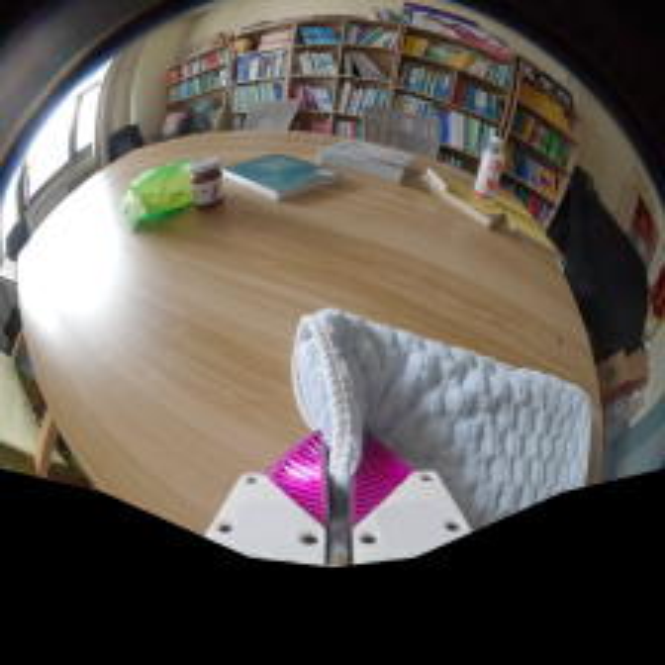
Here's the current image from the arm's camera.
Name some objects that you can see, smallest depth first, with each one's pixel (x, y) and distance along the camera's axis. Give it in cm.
- green plastic bag: [164, 191]; 34.6 cm
- dark glass jar: [209, 191]; 35.4 cm
- teal book: [274, 176]; 45.0 cm
- white bottle: [491, 164]; 46.1 cm
- yellow book: [503, 206]; 56.4 cm
- gray chair: [420, 135]; 109.4 cm

